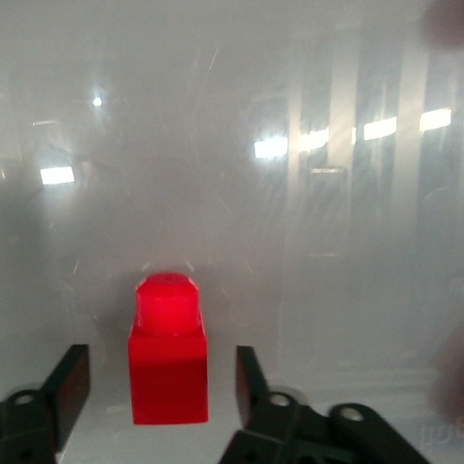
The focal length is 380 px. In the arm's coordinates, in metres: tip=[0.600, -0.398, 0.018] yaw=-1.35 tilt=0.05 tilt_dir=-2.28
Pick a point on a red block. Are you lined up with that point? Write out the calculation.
Red block: pixel (166, 353)
Where the gripper would land: (161, 377)
Offset right in the picture ≈ 0.003 m
Offset up in the picture ≈ 0.019 m
Picture right, in the arm's axes = (cos(yaw), sin(yaw)) = (cos(-1.35), sin(-1.35)) = (0.219, -0.976)
Picture up, in the arm's axes = (-sin(yaw), cos(yaw)) = (0.976, 0.219)
Move = offset right * picture right + offset up * picture up = 0.003 * (0.219, -0.976) + 0.019 * (0.976, 0.219) = (0.019, 0.001) m
Goal = tip + move = (0.600, -0.398) + (0.019, 0.001) = (0.619, -0.397) m
Length of the move = sqrt(0.019^2 + 0.001^2) = 0.019 m
Lined up (within 0.02 m)? 0.019 < 0.02, so yes
